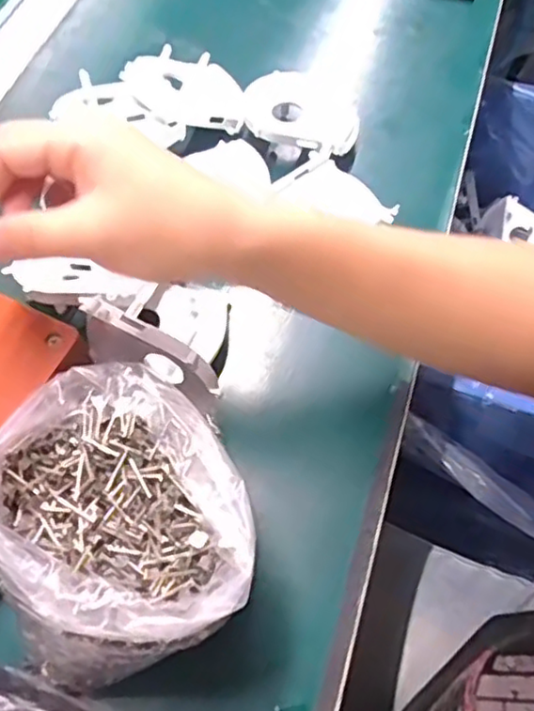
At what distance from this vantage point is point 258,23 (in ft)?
1.741

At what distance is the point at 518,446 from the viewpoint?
594 mm

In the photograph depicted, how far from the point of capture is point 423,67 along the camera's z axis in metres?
0.493

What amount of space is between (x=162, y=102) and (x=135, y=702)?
14.07 inches

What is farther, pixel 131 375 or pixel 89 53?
pixel 89 53

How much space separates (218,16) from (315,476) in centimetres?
38.3

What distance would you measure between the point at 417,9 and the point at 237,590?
0.484m

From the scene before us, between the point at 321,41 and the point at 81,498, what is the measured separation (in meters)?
0.420

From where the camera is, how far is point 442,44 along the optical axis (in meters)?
0.505

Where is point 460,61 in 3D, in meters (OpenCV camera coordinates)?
(0.155, -0.235, 0.501)

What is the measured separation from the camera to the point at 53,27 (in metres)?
0.506

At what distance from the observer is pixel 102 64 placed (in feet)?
1.622

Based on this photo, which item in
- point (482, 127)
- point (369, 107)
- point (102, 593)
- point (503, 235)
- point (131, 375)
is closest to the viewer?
point (102, 593)

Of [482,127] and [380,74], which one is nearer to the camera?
[380,74]

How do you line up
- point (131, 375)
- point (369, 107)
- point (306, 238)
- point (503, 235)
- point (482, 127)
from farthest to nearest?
point (503, 235) → point (482, 127) → point (369, 107) → point (131, 375) → point (306, 238)

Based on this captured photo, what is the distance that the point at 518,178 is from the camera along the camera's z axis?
0.787 meters

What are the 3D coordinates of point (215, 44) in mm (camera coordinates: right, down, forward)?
(-42, -255, 514)

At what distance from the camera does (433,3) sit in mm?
527

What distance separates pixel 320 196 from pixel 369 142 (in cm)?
7.5

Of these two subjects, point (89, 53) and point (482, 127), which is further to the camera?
point (482, 127)

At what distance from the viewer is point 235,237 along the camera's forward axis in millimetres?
251

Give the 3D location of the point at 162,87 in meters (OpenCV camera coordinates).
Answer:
(-0.072, -0.185, 0.436)
